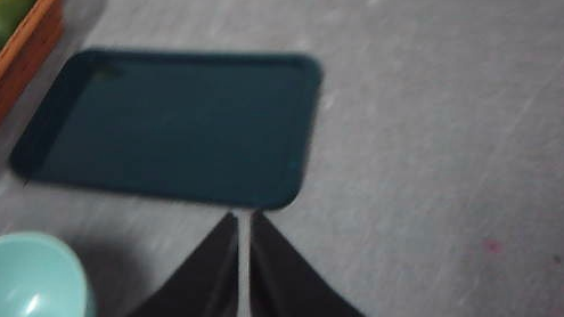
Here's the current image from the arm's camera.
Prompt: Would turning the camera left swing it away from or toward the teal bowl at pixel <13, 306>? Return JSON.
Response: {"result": "toward"}

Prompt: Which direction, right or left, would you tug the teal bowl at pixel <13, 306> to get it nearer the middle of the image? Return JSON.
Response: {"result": "right"}

